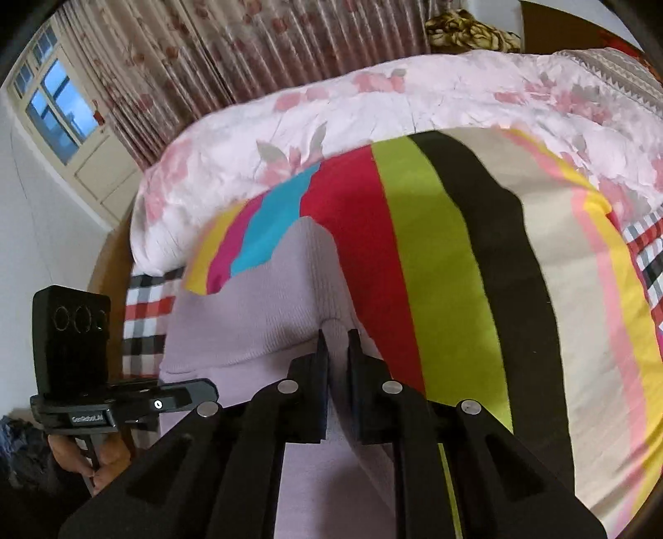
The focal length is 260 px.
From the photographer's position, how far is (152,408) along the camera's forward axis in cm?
9.7

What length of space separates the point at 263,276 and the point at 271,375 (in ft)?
0.18

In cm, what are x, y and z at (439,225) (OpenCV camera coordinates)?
(6.1, -2.9, 13.5)

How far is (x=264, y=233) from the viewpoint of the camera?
0.19m

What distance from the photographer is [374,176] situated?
17.6 cm

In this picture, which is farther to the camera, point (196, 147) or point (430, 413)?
point (196, 147)

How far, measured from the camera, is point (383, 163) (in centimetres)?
18.4

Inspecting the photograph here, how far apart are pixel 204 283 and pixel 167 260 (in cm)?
32.4

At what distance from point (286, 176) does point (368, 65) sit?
4.392 ft

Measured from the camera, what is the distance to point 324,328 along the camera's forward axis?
0.10 m

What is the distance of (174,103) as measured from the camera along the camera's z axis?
3.342 feet

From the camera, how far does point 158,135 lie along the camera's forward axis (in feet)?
3.72

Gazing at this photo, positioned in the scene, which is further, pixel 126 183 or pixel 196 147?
pixel 126 183

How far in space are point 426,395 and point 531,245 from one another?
9.9 centimetres

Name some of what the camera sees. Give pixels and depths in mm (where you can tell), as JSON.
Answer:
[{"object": "window", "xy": [54, 108]}, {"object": "pants", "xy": [257, 315], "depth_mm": 131}, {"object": "pink floral quilt", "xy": [373, 108], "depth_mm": 350}, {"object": "checked sheet", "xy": [145, 315], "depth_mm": 431}]

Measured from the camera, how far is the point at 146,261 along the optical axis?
1.463 ft

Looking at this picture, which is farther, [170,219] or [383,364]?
[170,219]

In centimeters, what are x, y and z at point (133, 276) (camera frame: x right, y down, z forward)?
(-48.1, 0.3, 47.8)
